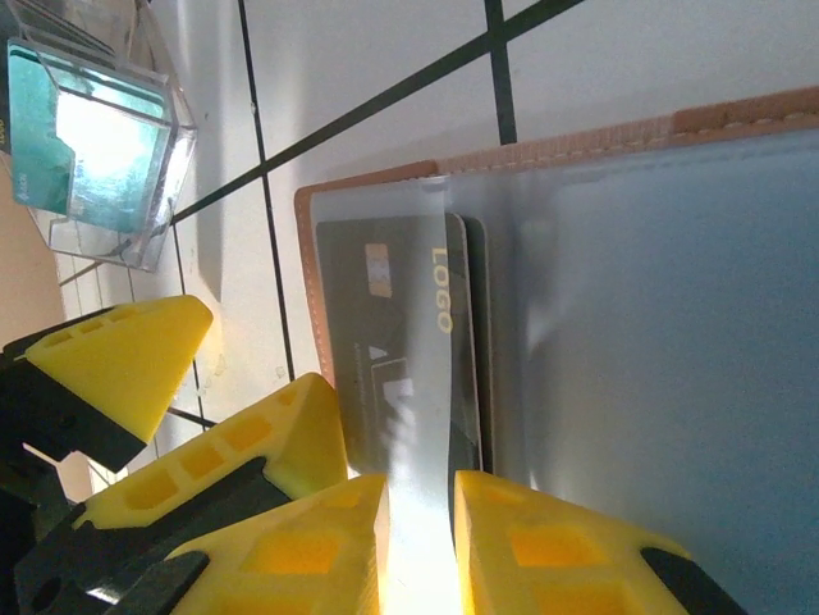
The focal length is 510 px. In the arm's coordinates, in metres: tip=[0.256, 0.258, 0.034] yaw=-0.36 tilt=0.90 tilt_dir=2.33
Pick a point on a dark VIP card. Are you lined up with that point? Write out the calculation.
Dark VIP card: at (393, 272)
Going straight down, the gripper lands at: (474, 476)
Error right in the picture ≈ -0.020 m
Error up in the picture ≈ 0.041 m
Picture right, in the arm's axes = (cos(yaw), sin(yaw)) = (cos(-0.36), sin(-0.36)) = (0.936, -0.352)
Picture up, in the arm's axes = (-sin(yaw), cos(yaw)) = (0.352, 0.936)
Move = error right × picture right + error up × picture up = -0.020 × (0.936, -0.352) + 0.041 × (0.352, 0.936) = (-0.004, 0.045) m
Goal = tip + move = (0.256, 0.258) + (-0.004, 0.045) = (0.252, 0.303) m
Length of the move = √((-0.004)² + 0.045²) = 0.045 m
Lined up (within 0.02 m)? 0.045 ≥ 0.02, so no
